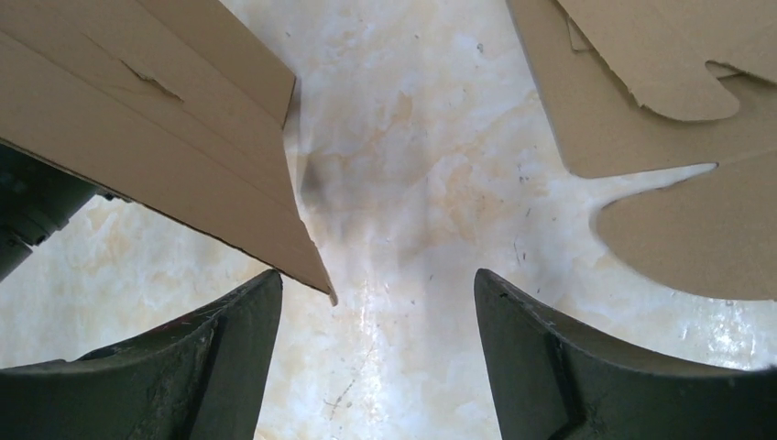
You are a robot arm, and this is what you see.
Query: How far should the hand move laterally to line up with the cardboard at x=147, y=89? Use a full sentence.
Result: Lining my fingers up with the cardboard at x=147, y=89 takes a sideways move of 4.5 inches to the left.
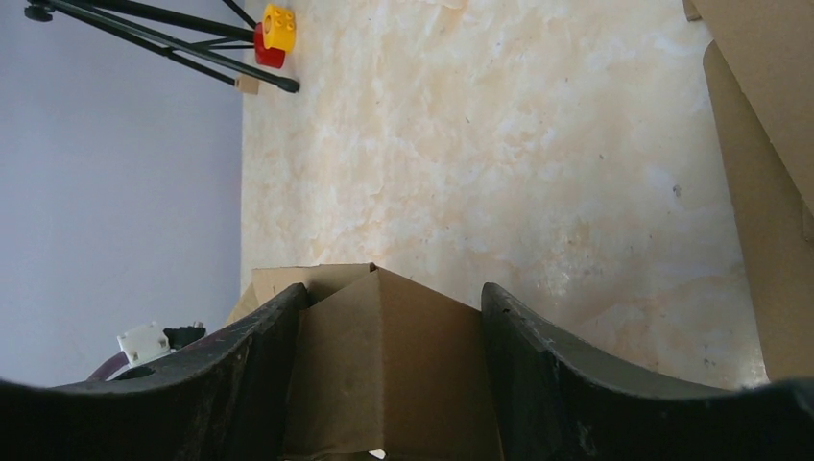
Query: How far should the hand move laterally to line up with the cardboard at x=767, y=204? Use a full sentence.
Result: Lining my fingers up with the cardboard at x=767, y=204 takes a sideways move of 6.1 inches to the right.
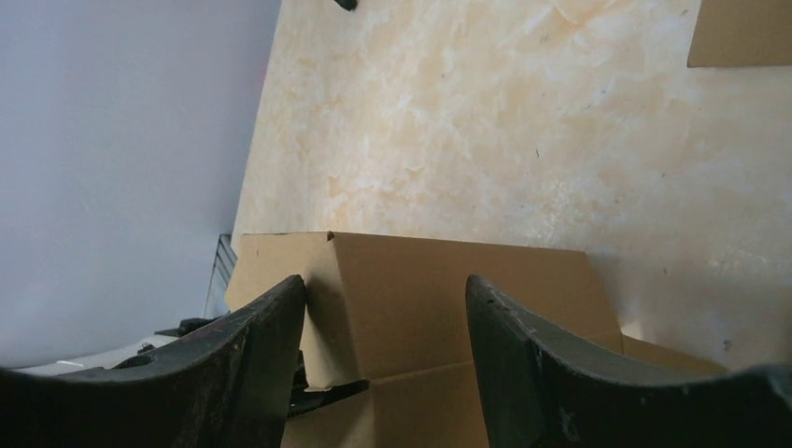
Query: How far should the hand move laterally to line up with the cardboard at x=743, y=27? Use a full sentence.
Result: Lining my fingers up with the cardboard at x=743, y=27 takes a sideways move of 6.8 inches to the right.
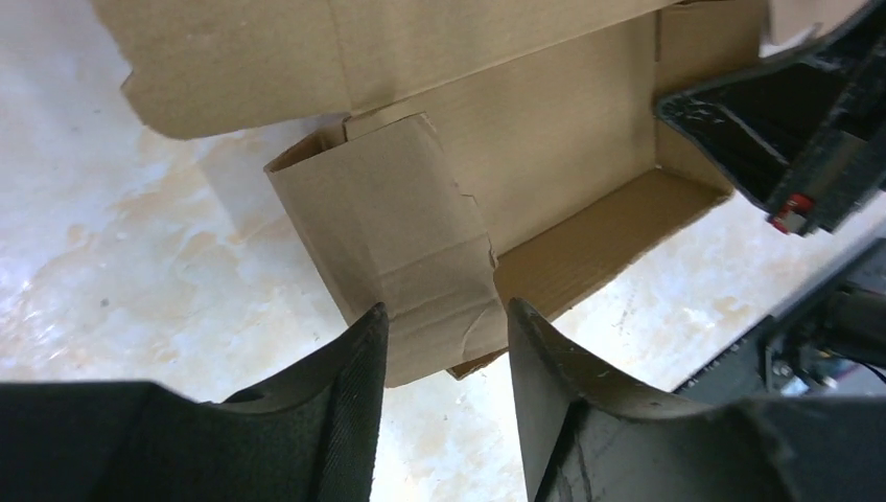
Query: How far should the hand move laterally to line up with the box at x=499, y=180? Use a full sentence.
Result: Lining my fingers up with the box at x=499, y=180 takes a sideways move of 0.9 inches to the right.
